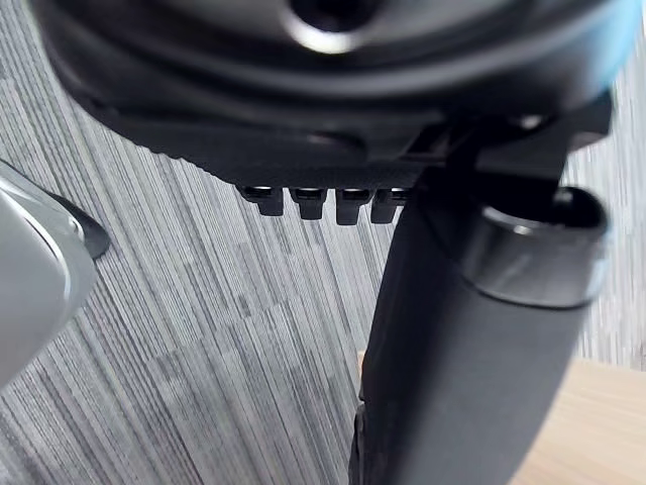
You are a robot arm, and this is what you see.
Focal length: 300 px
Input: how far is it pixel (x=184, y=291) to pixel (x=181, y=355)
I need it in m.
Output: Roughly 0.119 m in a straight line.
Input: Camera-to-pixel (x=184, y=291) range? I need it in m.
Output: It's 0.553 m away.
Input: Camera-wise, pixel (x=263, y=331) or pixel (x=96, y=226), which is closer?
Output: Pixel (x=96, y=226), it seems.
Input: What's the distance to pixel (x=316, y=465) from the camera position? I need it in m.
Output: About 0.729 m from the camera.
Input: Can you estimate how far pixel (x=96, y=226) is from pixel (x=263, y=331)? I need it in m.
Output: Close to 0.348 m.
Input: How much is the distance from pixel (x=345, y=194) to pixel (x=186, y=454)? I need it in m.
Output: It's about 0.669 m.
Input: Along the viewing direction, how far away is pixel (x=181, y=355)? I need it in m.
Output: I'd estimate 0.557 m.
